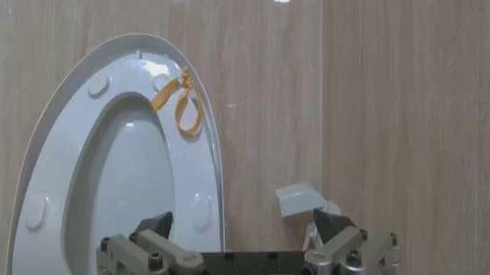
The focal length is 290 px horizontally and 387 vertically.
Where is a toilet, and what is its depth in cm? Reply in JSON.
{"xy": [112, 162], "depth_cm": 60.6}
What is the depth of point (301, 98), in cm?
85.6
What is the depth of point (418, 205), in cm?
41.6
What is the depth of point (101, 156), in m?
0.598
